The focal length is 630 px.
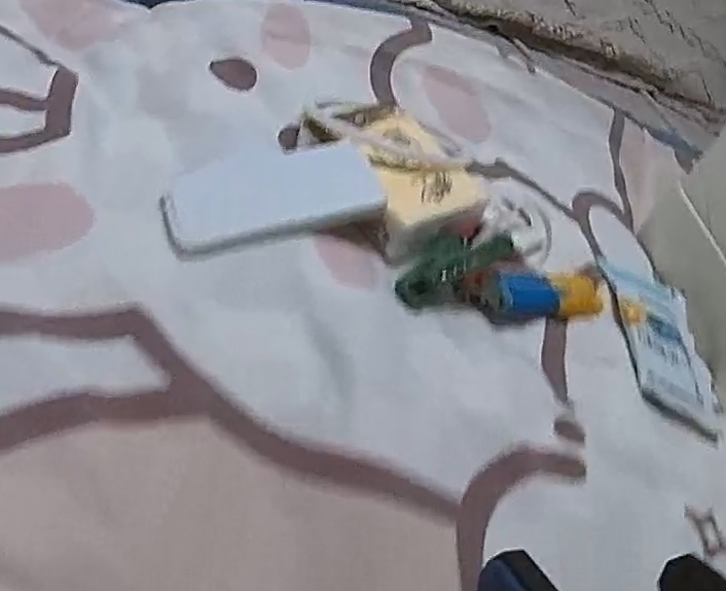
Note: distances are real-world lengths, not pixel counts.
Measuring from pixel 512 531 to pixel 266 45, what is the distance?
0.265m

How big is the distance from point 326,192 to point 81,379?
11.9 cm

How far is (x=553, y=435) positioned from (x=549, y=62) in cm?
50.2

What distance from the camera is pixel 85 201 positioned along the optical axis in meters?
0.219

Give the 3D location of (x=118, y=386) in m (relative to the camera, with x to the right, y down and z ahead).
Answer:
(-0.072, 0.026, 0.175)

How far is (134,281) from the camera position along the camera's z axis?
202mm

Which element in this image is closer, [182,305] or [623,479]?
[182,305]

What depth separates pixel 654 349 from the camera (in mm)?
296

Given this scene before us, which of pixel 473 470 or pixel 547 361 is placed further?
pixel 547 361

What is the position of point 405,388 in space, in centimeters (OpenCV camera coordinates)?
(1.5, 3.1, 21.3)

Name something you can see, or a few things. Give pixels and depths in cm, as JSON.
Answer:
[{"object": "flat white slab", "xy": [277, 199], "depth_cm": 24.2}]

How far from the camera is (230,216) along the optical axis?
0.234 m

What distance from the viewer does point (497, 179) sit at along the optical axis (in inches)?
13.32

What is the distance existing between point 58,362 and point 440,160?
18.0 centimetres

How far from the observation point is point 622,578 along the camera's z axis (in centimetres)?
20.0

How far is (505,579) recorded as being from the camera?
0.103 metres

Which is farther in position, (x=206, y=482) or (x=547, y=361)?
(x=547, y=361)

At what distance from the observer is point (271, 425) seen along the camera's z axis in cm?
18.6
